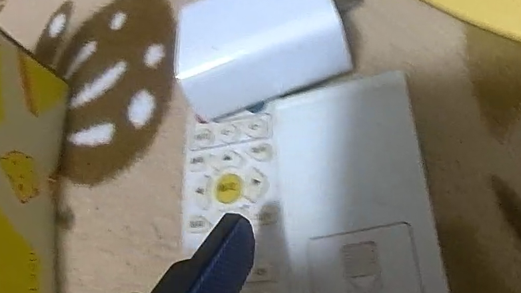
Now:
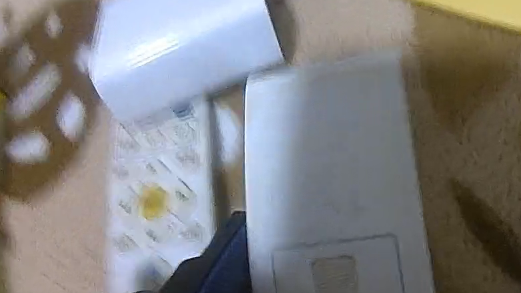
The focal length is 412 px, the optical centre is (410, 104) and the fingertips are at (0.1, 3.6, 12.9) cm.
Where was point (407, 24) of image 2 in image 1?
[459, 41]
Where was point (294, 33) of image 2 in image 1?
[358, 45]
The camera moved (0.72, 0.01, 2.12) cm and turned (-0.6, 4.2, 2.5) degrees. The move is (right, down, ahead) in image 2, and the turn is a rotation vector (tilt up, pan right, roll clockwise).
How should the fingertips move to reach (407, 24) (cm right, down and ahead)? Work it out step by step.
In image 1: (459, 41)
Lens distortion: small
Corrected for the turn = (459, 41) rotated by (0.6, -4.2, -2.5) degrees = (426, 36)
Parallax in x = 426 - 407 = 19 px
Pixels from centre = 426 - 410 = 16 px
Depth = (focal length * move right - pixels from centre * move ahead) / parallax = (412 * 0.72 - 16 * 2.12) / 19 = (296.64 - 33.92) / 19 = 262.72 / 19 = 13.8 cm
Right of the camera = (x - centre x) * depth / focal length = (407 - 410) * 13.8 / 412 = -0.1 cm
Down from the camera = (y - centre y) * depth / focal length = (24 - 104) * 13.8 / 412 = -2.7 cm
Offset = (right, down, depth) - fingertips = (-0.1, -2.7, 13.8) - (0.1, 3.6, 12.9) = (-0.2, -6.3, 0.9) cm
Would closing now pinch that exact spot? no
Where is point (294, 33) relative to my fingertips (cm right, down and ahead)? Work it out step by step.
In image 1: (358, 45)
Lens distortion: too large to triangulate
Depth ~ 13.9 cm
Right of the camera ~ -4.1 cm
Down from the camera ~ -2.5 cm
Offset = (right, down, depth) - fingertips = (-4.1, -2.5, 13.9) - (0.1, 3.6, 12.9) = (-4.2, -6.1, 1.0) cm
Would closing now pinch that exact spot? no
